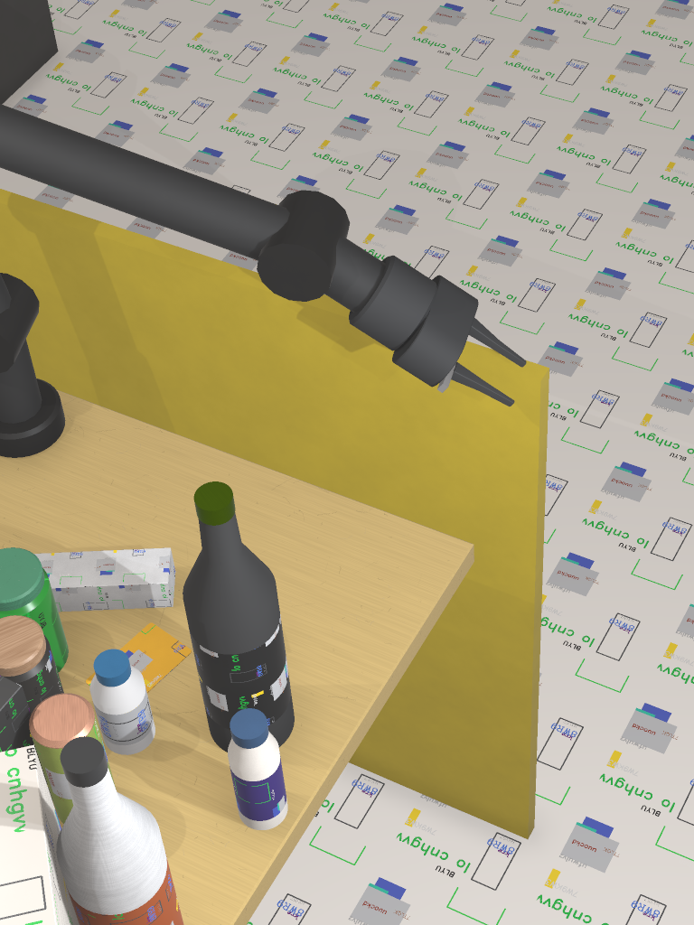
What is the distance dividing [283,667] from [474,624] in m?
0.561

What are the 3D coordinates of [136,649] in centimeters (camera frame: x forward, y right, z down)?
(167.0, -19.2, 17.1)

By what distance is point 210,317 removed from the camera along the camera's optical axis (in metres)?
1.906

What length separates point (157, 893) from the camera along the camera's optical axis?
133.4cm

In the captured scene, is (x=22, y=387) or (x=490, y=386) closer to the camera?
(x=490, y=386)

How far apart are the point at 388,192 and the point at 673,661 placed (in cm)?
110.5

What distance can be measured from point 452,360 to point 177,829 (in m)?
0.469

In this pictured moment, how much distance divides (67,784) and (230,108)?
7.026 ft

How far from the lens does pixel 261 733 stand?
1448 mm

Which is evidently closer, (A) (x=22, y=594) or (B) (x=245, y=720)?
(B) (x=245, y=720)

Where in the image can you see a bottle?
[257,770]

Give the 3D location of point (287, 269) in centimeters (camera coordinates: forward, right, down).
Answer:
(158.7, -5.2, -16.8)

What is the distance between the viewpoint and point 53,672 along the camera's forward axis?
155.1 cm

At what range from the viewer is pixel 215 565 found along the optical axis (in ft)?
4.675

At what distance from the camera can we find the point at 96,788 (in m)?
1.244

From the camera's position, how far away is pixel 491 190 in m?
3.211

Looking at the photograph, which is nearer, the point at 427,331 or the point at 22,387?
the point at 427,331

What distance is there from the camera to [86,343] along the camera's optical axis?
6.732 ft
